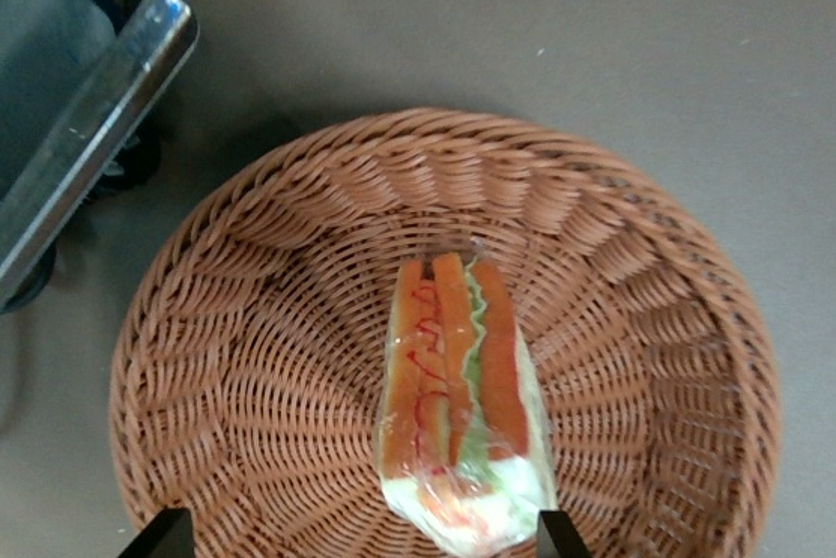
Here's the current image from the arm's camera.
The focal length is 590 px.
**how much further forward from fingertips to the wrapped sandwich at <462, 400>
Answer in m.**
0.027 metres.

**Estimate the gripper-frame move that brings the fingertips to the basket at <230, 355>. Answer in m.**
0.080 metres to the left, 0.018 metres up, 0.141 metres forward.

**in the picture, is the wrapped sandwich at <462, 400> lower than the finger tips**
No.

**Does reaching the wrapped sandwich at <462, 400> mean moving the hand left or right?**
Right.

